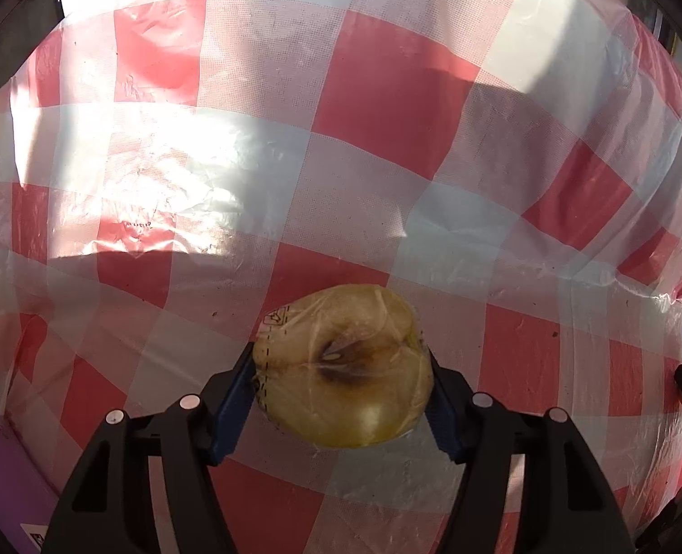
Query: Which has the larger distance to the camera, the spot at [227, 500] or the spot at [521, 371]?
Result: the spot at [521, 371]
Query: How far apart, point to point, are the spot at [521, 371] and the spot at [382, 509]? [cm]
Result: 9.6 cm
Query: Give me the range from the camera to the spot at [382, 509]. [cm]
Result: 8.9 cm
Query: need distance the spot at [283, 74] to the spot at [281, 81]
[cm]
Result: 0.3 cm
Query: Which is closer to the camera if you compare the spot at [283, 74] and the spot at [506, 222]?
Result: the spot at [283, 74]
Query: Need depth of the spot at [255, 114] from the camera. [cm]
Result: 10.0 cm
